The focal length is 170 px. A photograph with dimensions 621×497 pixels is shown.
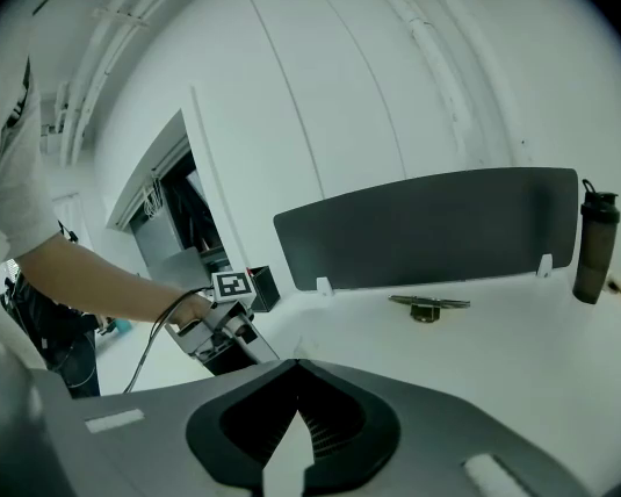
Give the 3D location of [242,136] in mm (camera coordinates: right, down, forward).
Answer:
(-283, -486, 662)

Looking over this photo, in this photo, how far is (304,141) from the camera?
60.5cm

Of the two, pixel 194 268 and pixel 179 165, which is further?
pixel 179 165

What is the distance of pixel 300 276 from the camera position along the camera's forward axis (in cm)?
49.8

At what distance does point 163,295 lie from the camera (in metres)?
0.224

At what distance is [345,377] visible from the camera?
0.072 m

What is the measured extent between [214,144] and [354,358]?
0.968 metres

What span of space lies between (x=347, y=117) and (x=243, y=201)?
21.12 inches

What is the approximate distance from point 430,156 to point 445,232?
0.344 meters

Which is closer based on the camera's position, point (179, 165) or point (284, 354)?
point (284, 354)

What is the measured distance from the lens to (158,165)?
1.027 m

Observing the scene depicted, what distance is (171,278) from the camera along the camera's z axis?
2.716 ft

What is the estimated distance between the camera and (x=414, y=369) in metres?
0.198

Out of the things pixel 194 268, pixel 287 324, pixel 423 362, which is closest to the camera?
pixel 423 362

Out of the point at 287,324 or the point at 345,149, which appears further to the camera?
the point at 345,149

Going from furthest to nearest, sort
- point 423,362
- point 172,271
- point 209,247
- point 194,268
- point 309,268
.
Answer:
point 209,247 > point 172,271 > point 194,268 > point 309,268 > point 423,362

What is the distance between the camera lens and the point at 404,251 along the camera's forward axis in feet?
1.221

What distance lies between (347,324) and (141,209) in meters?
2.214

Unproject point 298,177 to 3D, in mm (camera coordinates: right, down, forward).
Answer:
(-42, -274, 653)

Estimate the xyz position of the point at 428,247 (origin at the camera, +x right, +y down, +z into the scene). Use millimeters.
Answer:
(259, -6, 349)

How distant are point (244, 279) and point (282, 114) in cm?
64.5

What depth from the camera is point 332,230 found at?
41.7 cm

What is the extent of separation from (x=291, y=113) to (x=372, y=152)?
1.085ft
